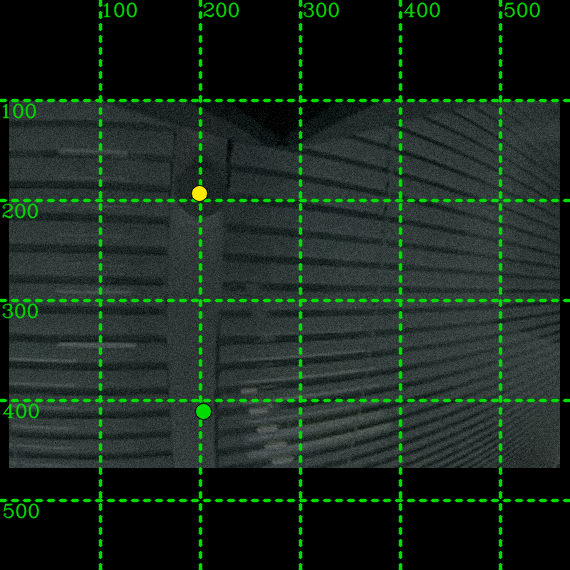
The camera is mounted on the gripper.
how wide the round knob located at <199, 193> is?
Roughly 0.031 metres.
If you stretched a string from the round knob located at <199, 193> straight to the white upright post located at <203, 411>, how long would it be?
roughly 0.151 metres
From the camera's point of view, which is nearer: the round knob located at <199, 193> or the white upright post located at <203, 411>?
Going with the round knob.
